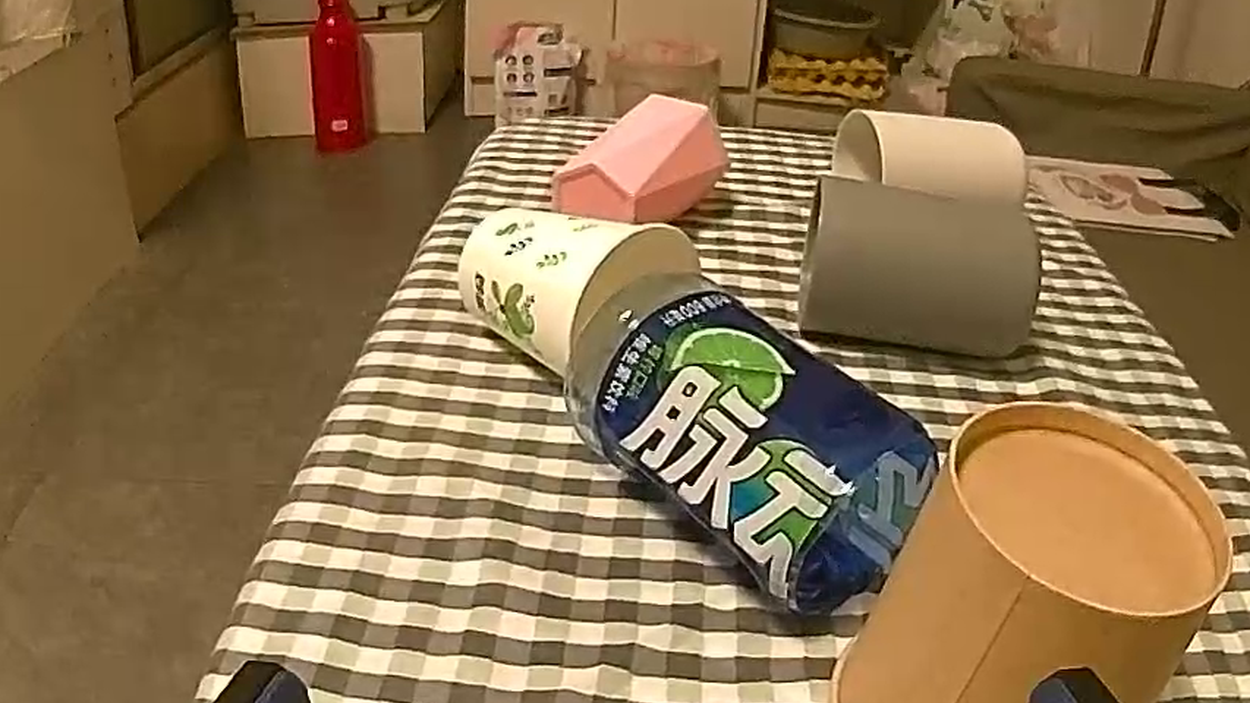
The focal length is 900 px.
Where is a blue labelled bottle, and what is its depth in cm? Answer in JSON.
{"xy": [768, 445], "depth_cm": 24.6}
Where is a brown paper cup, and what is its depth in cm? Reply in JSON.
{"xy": [1061, 545], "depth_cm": 18.6}
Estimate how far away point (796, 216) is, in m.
0.51
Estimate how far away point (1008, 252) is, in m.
0.36
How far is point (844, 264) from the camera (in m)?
0.37
